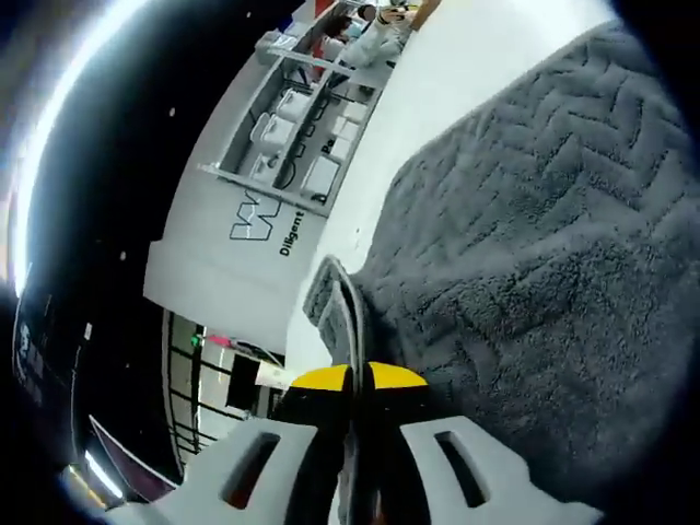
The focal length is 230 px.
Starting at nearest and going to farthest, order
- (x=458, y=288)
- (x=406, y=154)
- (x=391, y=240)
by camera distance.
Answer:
(x=458, y=288)
(x=391, y=240)
(x=406, y=154)

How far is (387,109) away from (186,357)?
393.3 centimetres

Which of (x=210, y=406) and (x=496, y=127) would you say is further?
(x=210, y=406)

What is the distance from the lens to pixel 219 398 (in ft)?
9.418

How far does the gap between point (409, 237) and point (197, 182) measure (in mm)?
2939

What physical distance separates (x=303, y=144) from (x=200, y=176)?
1.315 m

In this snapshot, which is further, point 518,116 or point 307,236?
point 307,236

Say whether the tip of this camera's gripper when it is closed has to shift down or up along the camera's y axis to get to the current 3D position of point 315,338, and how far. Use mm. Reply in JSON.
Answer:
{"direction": "down", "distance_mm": 99}

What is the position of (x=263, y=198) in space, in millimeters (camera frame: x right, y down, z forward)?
(-1036, -726, 2424)

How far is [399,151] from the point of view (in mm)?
329

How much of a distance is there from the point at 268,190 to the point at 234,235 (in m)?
0.889

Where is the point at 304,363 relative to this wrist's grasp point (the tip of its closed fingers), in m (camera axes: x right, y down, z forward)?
(-0.101, 0.162, 0.320)

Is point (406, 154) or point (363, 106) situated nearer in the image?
point (406, 154)

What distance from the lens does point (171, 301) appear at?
213.8 cm

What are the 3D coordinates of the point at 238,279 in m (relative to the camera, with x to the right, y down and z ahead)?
(-1.316, 0.196, 2.414)

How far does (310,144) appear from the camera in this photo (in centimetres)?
245.5

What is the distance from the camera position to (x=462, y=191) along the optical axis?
0.126 metres

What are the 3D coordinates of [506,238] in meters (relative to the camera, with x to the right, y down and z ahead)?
(0.064, -0.010, 0.081)

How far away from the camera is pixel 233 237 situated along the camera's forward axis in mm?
2383

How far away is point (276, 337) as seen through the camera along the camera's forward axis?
2530 millimetres

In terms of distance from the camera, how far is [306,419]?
6.3 cm

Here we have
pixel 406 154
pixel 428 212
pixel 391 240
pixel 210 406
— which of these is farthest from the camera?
pixel 210 406

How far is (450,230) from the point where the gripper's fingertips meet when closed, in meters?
0.091

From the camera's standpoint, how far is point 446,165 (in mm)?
152

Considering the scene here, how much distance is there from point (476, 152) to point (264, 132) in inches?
83.89

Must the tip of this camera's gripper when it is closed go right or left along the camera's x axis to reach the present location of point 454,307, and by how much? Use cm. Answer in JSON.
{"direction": "right", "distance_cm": 4.6}

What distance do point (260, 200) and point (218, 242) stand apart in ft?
2.279
